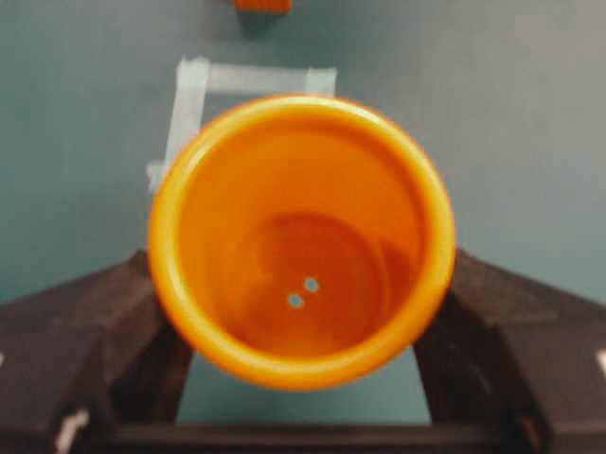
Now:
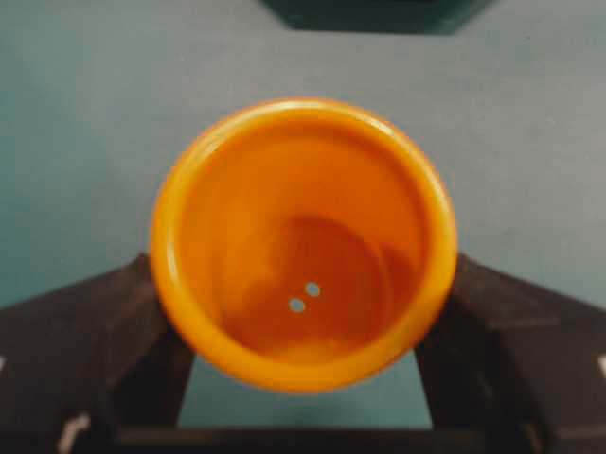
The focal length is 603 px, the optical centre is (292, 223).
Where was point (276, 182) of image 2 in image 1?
moved
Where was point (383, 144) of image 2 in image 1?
moved
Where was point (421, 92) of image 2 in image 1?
out of view
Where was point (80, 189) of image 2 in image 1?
out of view
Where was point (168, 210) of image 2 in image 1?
moved
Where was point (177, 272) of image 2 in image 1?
moved
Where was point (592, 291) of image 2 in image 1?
out of view
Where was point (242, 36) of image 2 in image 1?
out of view
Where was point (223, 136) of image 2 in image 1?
moved
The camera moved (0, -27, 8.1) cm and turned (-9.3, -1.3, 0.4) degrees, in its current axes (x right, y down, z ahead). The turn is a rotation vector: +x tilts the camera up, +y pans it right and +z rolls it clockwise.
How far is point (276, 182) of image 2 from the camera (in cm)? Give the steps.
In image 1: it moved, so can't triangulate
Depth by eye ≈ 13.6 cm
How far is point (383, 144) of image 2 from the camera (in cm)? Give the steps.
In image 1: it moved, so can't triangulate
Depth by eye ≈ 11.9 cm
